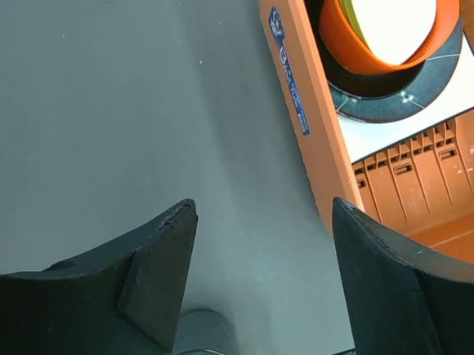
Right or left: which way to slide the gripper toward the orange bowl at <350, 51>?

right

In the direction the gripper is pointing, how far off is the orange bowl at <350, 51>? Use metres.

0.185 meters

